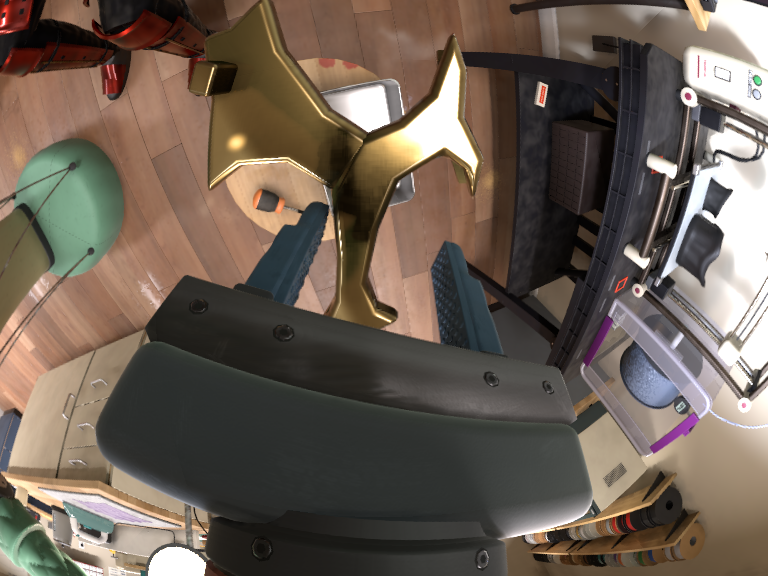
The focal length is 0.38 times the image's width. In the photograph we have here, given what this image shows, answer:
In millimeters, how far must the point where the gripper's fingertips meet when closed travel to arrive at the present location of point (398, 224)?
1144

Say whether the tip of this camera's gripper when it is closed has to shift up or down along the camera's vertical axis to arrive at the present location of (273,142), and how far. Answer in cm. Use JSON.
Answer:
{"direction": "up", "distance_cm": 3.7}

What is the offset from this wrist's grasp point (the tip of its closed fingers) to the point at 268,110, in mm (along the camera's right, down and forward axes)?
(-48, -48, -51)

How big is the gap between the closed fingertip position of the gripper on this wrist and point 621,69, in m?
0.61

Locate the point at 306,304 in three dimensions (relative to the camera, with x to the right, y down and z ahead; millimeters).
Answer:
(-372, 79, 1365)

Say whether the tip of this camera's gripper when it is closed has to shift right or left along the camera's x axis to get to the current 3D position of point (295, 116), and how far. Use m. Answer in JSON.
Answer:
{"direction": "left", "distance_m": 0.036}

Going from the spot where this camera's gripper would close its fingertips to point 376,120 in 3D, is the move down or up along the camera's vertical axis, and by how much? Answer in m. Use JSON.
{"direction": "up", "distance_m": 0.244}

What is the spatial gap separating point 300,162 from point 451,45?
0.08 m

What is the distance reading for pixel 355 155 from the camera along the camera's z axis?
11.3 centimetres

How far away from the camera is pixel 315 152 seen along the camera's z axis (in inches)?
4.42

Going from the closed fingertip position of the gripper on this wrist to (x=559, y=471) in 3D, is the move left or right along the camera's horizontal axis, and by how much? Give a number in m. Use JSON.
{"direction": "right", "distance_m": 0.041}

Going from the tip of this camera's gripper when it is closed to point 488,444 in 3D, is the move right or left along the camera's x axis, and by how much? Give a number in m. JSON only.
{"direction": "right", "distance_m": 0.022}

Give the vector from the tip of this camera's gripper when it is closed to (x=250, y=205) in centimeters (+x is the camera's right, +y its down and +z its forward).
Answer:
(-22.2, -11.1, 28.8)

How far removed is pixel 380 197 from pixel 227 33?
104 mm

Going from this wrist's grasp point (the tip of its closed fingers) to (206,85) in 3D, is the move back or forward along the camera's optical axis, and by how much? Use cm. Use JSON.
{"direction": "back", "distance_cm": 7.4}

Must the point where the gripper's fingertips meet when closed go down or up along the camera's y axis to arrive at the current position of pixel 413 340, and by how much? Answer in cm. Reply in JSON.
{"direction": "down", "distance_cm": 3.9}

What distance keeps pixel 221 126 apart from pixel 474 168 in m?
0.11

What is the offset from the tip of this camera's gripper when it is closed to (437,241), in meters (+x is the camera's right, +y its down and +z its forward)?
(0.259, -0.199, 1.233)

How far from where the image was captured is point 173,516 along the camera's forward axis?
2.155 ft

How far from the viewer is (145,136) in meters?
0.70
